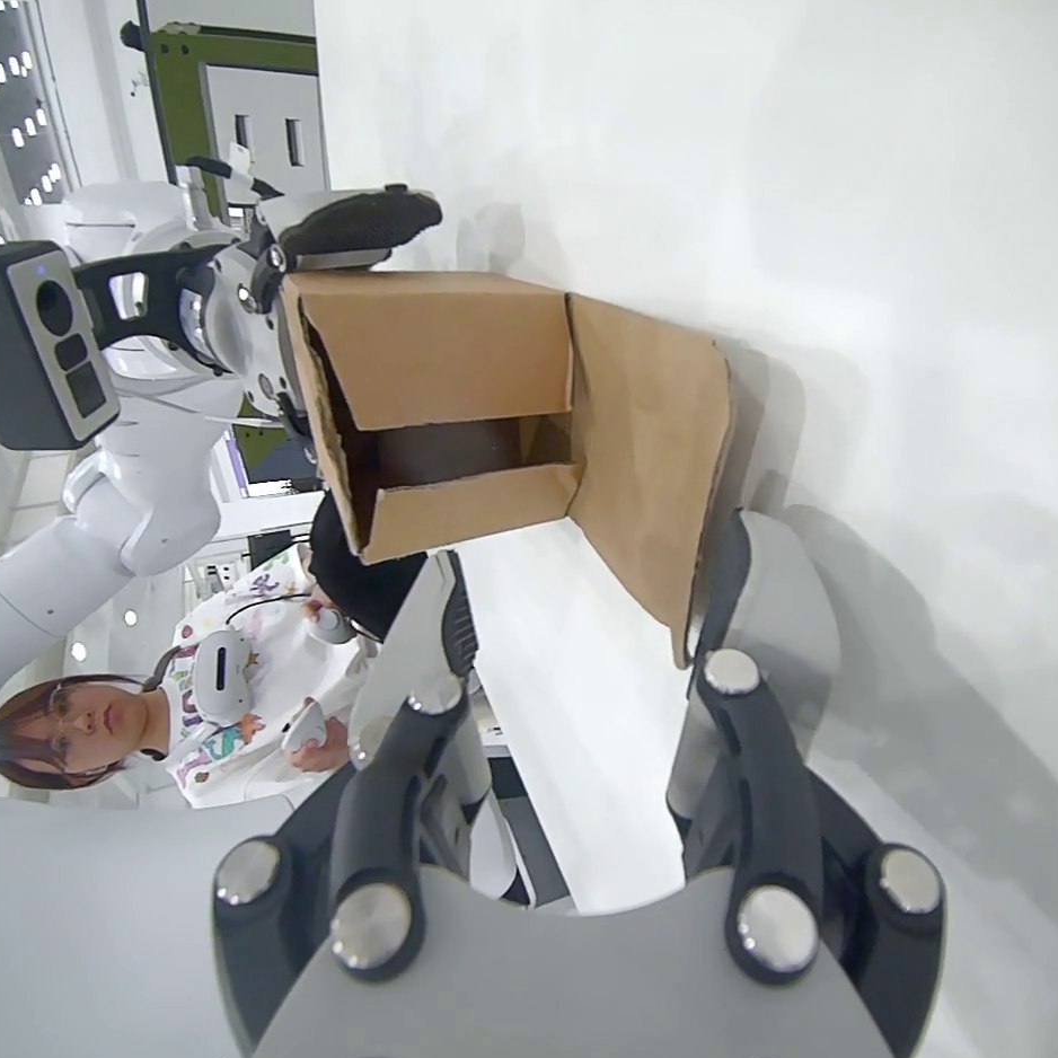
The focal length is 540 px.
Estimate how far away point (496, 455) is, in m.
0.200
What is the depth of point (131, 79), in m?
3.982
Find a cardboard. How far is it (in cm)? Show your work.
Location: (465, 404)
Endpoints: (466, 538), (541, 287)
Span in the image = sqrt((541 - 466)^2 + (538 - 287)^2) = 262 px
Physical span: about 8.2 cm
Depth = focal length * physical span / span in the image = 540 * 8.2 / 262 = 16.9 cm
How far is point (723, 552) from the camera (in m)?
0.108
